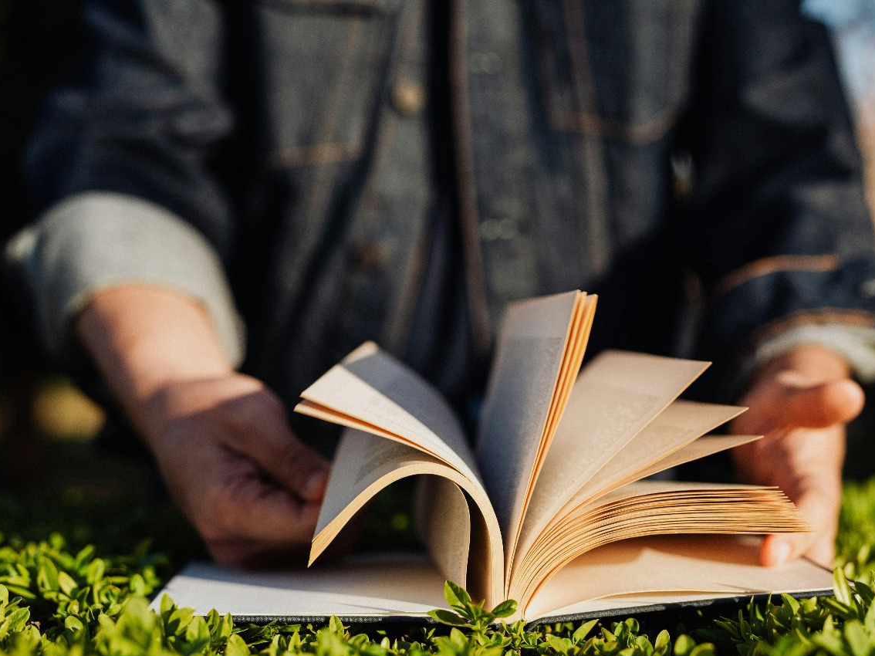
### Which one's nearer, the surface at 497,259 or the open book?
open book

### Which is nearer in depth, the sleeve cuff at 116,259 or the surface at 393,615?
surface at 393,615

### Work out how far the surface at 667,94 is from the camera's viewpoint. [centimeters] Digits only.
64.0

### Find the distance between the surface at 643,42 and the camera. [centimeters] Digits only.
61.5

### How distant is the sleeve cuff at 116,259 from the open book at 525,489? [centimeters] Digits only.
30.3

